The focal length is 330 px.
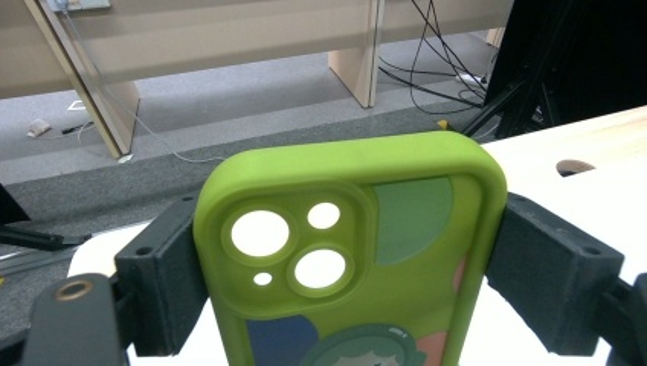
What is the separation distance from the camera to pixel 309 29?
142.0 centimetres

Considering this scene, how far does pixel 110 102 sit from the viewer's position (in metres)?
1.42

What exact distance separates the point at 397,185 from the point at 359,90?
1.76 meters

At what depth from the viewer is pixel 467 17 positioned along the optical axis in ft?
5.19

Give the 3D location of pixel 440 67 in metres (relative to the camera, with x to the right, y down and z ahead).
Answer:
(0.732, -0.720, 2.051)

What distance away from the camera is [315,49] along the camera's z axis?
1.49 m

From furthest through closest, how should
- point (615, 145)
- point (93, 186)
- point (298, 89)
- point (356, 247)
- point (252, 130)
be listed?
point (298, 89) → point (252, 130) → point (93, 186) → point (615, 145) → point (356, 247)

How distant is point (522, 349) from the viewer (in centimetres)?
22.5

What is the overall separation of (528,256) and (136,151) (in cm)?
170.9

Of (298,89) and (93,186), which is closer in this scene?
(93,186)

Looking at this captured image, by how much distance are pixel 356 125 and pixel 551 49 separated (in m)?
0.82

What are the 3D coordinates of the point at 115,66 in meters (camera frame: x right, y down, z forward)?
(-0.810, -0.458, 1.283)

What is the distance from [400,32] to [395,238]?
166.1 cm

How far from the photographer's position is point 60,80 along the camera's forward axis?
48.41 inches

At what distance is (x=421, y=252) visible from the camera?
7.4 cm

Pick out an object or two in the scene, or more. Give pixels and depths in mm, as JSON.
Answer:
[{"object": "green phone case", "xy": [350, 252], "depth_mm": 72}]

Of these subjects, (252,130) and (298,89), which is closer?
(252,130)

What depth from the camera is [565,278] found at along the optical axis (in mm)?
63
